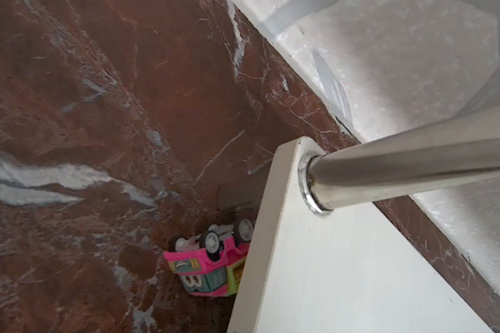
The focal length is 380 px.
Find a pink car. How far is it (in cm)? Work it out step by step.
Location: (208, 259)
Edges: (206, 232), (221, 296)
Span in the image = √((221 - 206)² + (296 - 232)²) = 66 px
True span ≈ 3.1 cm
Distance from the camera = focal length · true span / span in the image = 380 · 3.1 / 66 = 17.8 cm
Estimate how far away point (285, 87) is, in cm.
31.1
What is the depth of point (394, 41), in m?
0.330
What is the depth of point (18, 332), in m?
0.143
